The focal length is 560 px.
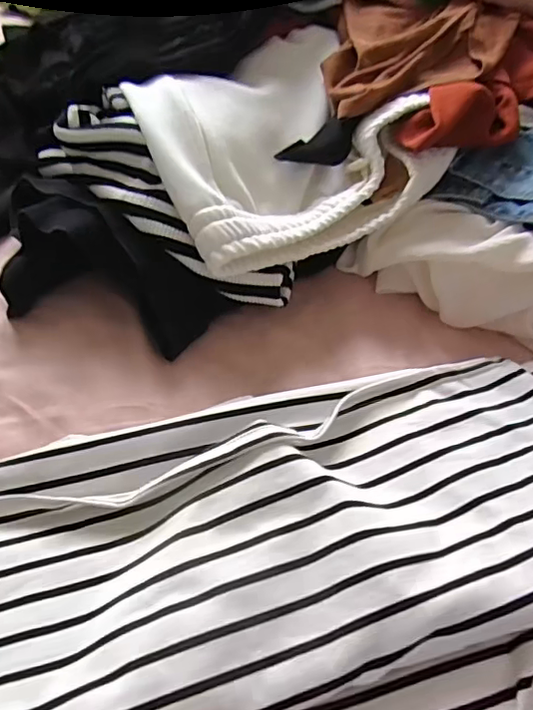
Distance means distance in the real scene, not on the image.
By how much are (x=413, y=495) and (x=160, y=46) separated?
48.1 cm

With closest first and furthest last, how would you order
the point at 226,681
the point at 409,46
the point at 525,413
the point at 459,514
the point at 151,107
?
the point at 226,681
the point at 459,514
the point at 525,413
the point at 151,107
the point at 409,46

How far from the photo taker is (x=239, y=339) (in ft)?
1.513

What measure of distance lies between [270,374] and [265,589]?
192 mm

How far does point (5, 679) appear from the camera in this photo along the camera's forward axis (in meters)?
0.271

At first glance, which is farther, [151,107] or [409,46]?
[409,46]

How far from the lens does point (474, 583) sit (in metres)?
0.283

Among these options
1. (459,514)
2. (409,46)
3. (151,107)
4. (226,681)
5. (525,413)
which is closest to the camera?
(226,681)

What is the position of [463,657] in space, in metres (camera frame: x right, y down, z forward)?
(0.100, 0.154, 0.282)

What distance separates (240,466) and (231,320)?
0.563 feet

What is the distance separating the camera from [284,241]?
43.9 centimetres

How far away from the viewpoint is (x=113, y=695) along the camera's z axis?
0.255 m

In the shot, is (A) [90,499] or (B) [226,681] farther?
(A) [90,499]

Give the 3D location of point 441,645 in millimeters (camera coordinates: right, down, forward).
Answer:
(89, 147, 282)

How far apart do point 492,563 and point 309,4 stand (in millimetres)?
594

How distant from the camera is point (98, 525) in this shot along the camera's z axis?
32.8cm

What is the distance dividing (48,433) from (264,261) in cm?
20.5

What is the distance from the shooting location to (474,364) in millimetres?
432

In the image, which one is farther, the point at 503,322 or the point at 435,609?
the point at 503,322

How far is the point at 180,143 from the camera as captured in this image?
0.444m

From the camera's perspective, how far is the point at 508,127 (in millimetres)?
493

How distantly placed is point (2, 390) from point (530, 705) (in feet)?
1.270

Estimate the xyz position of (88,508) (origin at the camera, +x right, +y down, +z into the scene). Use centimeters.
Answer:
(-10.7, 9.2, 33.5)
